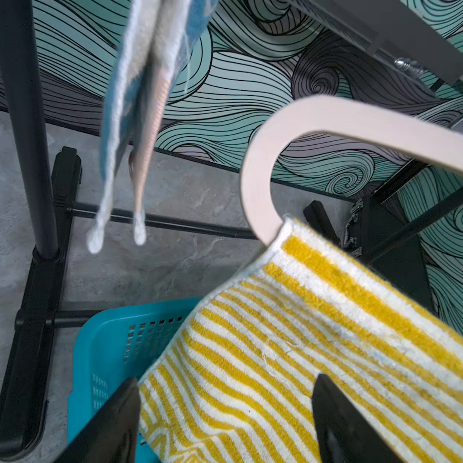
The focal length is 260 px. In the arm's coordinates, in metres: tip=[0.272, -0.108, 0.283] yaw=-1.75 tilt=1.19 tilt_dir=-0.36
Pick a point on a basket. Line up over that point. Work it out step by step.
Basket: pixel (124, 336)
Going straight down, the gripper lands at: (127, 437)
Error right in the picture ≈ -0.030 m
Error up in the picture ≈ 0.077 m
Picture right, in the arm's axes = (cos(yaw), sin(yaw)) = (cos(-1.75), sin(-1.75)) = (-0.178, -0.984)
Picture up, in the arm's axes = (-sin(yaw), cos(yaw)) = (0.984, -0.178)
Move = error right × picture right + error up × picture up = -0.030 × (-0.178, -0.984) + 0.077 × (0.984, -0.178) = (0.081, 0.016) m
New position = tip + move = (0.272, -0.108) + (0.081, 0.016) = (0.353, -0.092) m
Distance to move = √(0.081² + 0.016²) = 0.083 m
Lined up already (within 0.02 m)? 0.083 ≥ 0.02, so no
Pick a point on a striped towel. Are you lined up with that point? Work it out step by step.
Striped towel: pixel (305, 315)
Going straight down, the gripper lands at: (127, 437)
Error right in the picture ≈ 0.058 m
Error up in the picture ≈ 0.041 m
Picture right, in the arm's axes = (cos(yaw), sin(yaw)) = (cos(-1.75), sin(-1.75)) = (-0.178, -0.984)
Picture up, in the arm's axes = (-sin(yaw), cos(yaw)) = (0.984, -0.178)
Move = error right × picture right + error up × picture up = 0.058 × (-0.178, -0.984) + 0.041 × (0.984, -0.178) = (0.030, -0.064) m
New position = tip + move = (0.272, -0.108) + (0.030, -0.064) = (0.302, -0.172) m
Distance to move = √(0.030² + (-0.064)²) = 0.071 m
Lined up (within 0.02 m)? 0.071 ≥ 0.02, so no
